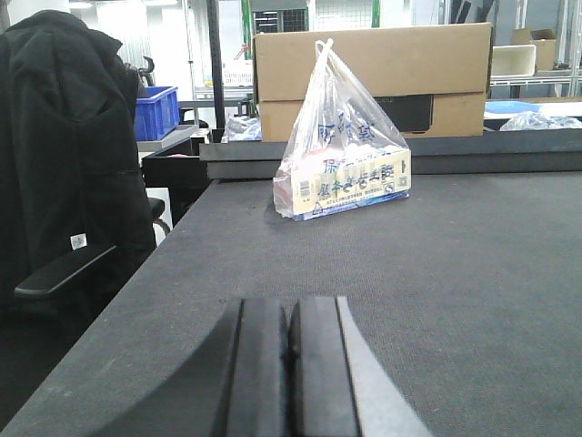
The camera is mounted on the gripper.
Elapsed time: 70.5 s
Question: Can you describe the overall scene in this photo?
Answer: A dark work surface stretches ahead, with a translucent plastic bag holding a printed package near its far side and the dark gripper fingers at the bottom edge. A black garment hangs over a chair on the left. Cardboard and shelves with assorted items fill the background.

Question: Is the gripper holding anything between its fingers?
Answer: No, nothing.

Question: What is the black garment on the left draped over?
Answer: A chair.

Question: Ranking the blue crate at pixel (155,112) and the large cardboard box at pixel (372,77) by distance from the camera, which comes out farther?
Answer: That's the blue crate.

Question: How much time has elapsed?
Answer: The elapsed time is 70.5 seconds.

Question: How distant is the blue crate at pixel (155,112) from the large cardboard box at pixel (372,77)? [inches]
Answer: That's roughly 34 inches.

